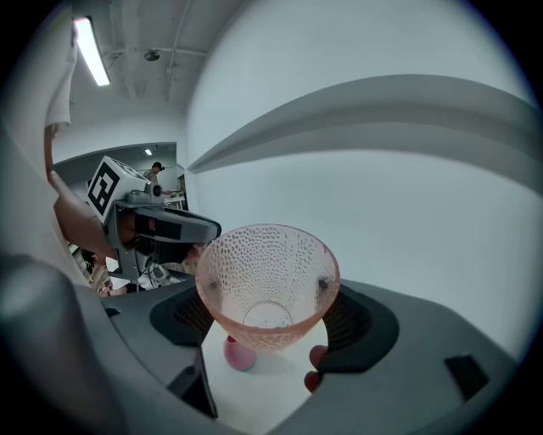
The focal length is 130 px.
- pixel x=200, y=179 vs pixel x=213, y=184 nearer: pixel x=213, y=184
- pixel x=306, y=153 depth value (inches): 20.9
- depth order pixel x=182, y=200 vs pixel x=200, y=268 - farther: pixel x=182, y=200
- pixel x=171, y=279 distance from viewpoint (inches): 42.0
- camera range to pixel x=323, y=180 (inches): 19.5
